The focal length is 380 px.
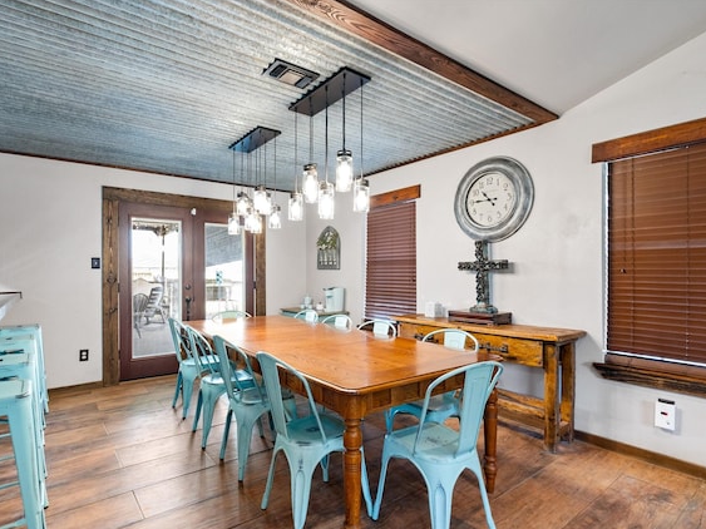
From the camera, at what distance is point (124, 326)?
4.39 metres

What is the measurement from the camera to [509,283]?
3.47 metres

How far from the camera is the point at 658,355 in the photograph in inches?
107

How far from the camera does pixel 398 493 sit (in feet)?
7.40

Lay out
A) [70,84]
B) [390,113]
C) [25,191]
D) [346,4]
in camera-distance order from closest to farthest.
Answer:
[346,4] < [70,84] < [390,113] < [25,191]

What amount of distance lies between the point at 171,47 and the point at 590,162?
9.79 ft

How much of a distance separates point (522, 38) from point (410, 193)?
2.17m

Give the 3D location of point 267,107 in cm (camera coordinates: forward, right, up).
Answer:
(287, -65, 119)

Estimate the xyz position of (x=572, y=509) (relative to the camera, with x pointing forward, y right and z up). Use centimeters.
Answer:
(214, 119, -133)

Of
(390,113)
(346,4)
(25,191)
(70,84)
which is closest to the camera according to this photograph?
(346,4)

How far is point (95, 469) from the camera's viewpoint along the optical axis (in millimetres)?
2434

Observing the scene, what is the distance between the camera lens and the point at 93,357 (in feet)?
13.5

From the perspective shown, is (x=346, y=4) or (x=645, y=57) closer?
(x=346, y=4)

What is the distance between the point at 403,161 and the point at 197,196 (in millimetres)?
2633

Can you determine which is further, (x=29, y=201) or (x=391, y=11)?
(x=29, y=201)

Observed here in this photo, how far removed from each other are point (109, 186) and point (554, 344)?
15.3 ft

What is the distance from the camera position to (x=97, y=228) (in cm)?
416

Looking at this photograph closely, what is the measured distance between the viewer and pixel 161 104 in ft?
9.05

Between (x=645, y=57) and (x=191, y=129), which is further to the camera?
(x=191, y=129)

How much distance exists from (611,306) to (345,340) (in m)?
1.98

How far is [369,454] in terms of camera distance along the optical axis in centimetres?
272

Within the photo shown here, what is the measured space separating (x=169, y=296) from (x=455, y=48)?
13.6 feet

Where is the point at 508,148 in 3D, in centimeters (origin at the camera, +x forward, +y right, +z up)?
(350, 138, 104)
